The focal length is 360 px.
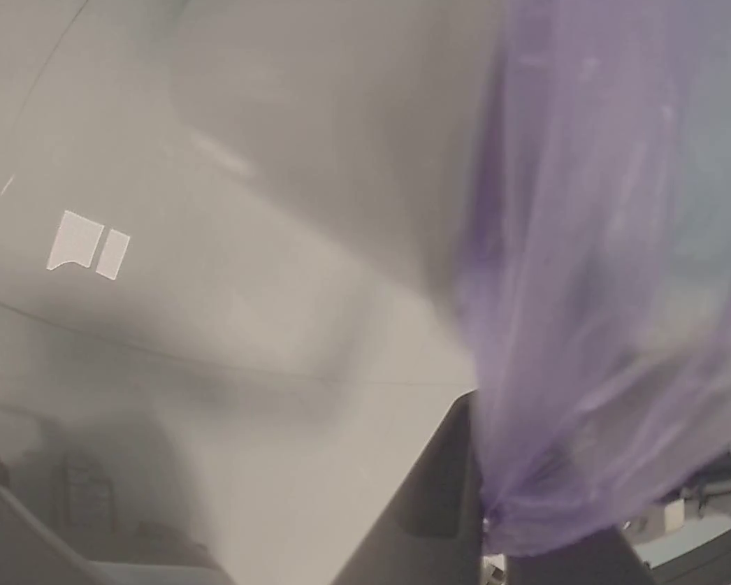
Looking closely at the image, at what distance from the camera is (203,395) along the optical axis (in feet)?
1.728

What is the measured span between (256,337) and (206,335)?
0.070 m

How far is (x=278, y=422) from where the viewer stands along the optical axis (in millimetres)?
608

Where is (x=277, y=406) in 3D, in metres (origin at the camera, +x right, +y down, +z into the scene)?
(-0.142, 0.180, 0.598)

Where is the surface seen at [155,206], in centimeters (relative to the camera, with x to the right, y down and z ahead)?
(-24.6, -8.5, 40.5)

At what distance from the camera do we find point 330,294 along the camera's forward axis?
56.6 cm

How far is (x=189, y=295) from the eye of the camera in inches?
18.66

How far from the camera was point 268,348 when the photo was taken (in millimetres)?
558

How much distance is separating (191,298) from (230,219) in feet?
0.381

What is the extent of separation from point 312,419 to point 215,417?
16.2 cm

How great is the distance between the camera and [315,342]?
59.1 centimetres

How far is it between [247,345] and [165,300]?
0.131m

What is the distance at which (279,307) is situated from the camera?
541 millimetres

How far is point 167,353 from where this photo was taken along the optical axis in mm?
483

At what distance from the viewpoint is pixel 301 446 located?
25.27 inches

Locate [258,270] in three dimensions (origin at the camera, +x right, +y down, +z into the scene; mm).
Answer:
(-144, -26, 502)
